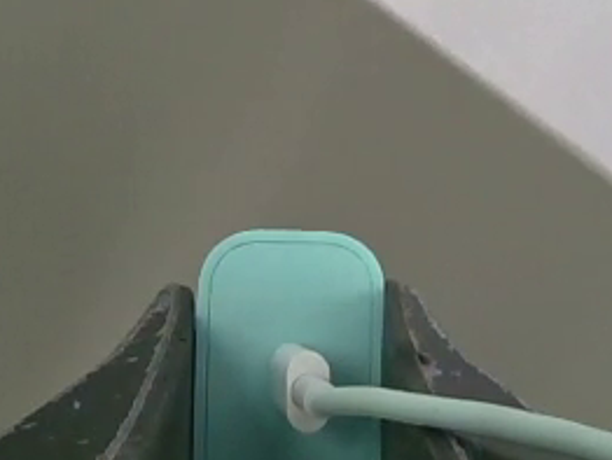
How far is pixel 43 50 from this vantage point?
1.193 feet

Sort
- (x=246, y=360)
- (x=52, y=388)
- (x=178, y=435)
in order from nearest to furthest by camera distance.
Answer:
(x=178, y=435) < (x=246, y=360) < (x=52, y=388)

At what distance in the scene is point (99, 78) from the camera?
37.0 centimetres

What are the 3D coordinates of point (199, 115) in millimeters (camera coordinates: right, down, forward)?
(-44, -48, 382)

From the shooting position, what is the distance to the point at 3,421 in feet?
1.100

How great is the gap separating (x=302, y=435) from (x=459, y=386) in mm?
20

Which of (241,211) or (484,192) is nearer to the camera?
(241,211)

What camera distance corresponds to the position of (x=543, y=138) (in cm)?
44.4

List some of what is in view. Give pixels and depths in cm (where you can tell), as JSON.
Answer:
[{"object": "teal plug", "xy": [251, 437], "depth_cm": 8.8}, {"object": "pale teal cable", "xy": [554, 437]}]

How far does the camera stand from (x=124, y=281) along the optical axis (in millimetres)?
359

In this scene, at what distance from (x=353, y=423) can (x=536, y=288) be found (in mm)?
351

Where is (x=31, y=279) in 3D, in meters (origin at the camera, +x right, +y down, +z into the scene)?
(-0.103, 0.018, 0.347)

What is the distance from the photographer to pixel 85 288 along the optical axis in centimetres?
35.3

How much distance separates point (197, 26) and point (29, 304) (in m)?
0.136

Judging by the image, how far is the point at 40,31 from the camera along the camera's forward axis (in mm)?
365

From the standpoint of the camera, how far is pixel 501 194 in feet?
1.409

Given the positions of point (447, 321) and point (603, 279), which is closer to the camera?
point (447, 321)

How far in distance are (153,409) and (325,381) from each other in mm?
21
